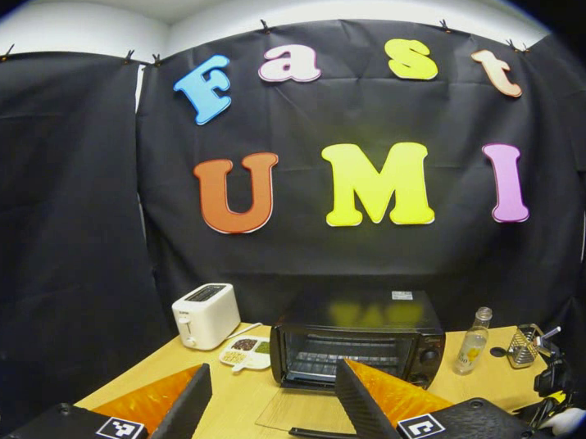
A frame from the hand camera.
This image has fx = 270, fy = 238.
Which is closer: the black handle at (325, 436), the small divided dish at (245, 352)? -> The black handle.
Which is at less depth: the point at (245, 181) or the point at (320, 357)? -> The point at (320, 357).
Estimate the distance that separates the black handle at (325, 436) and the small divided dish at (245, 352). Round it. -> About 33 cm.
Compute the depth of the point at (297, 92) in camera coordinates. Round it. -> About 79 cm.
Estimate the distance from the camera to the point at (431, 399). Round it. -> About 8 cm.
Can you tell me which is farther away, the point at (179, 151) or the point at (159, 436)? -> The point at (179, 151).
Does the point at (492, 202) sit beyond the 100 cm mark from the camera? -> No.
